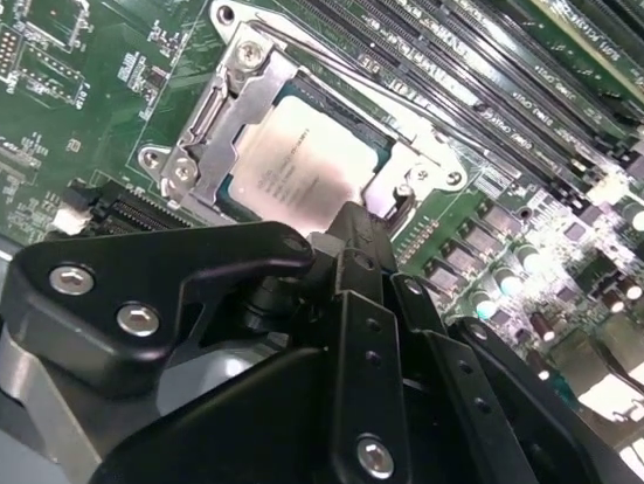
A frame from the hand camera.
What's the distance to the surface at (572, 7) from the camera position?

0.143 m

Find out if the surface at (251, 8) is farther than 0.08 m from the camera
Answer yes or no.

yes

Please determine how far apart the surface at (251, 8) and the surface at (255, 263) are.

0.089 m

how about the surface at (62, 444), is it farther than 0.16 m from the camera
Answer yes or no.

no

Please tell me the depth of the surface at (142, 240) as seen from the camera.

0.089 m

